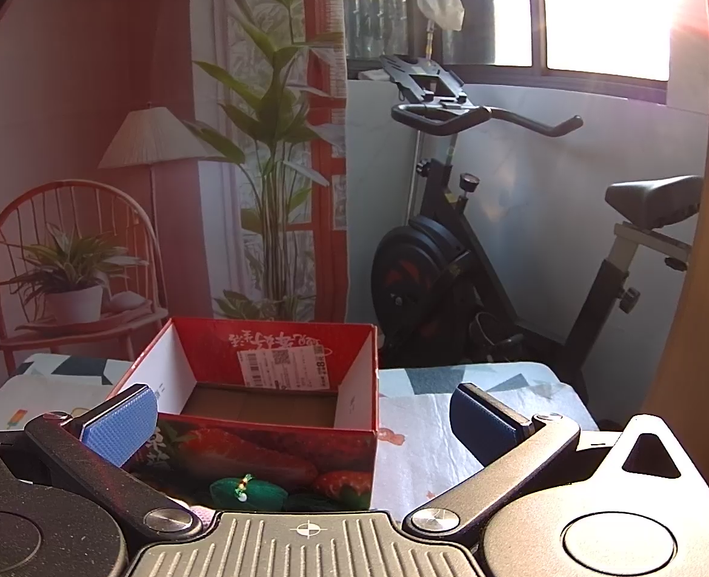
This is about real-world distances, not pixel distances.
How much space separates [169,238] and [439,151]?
29.75 inches

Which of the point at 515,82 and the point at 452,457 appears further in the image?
the point at 515,82

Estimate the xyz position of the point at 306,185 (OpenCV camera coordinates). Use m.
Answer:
(-0.119, -0.257, 1.118)

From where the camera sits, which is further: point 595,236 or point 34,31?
point 595,236

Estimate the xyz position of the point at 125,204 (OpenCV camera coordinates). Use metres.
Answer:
(-0.500, -0.185, 0.898)

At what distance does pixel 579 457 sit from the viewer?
0.083 m

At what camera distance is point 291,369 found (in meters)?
0.669

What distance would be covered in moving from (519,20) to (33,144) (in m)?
1.537

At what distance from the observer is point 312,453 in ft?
1.473

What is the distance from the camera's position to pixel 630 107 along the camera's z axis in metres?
0.923

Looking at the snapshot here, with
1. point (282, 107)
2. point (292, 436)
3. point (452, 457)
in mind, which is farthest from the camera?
point (282, 107)

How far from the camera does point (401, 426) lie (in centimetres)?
63.3

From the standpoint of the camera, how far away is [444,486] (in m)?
0.523

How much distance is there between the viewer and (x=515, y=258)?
140.5 cm

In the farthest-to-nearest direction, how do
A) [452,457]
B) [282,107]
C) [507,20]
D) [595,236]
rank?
[507,20] → [595,236] → [282,107] → [452,457]

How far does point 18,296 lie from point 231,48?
0.751 m

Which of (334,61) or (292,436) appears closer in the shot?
(292,436)

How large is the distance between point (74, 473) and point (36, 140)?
96.9cm

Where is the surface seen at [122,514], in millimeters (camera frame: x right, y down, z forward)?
(-34, 34, 55)

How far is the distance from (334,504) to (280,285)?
767 millimetres

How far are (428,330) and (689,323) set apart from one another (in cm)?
98.4

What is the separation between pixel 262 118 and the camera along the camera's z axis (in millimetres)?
995

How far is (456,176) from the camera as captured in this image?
134.9cm
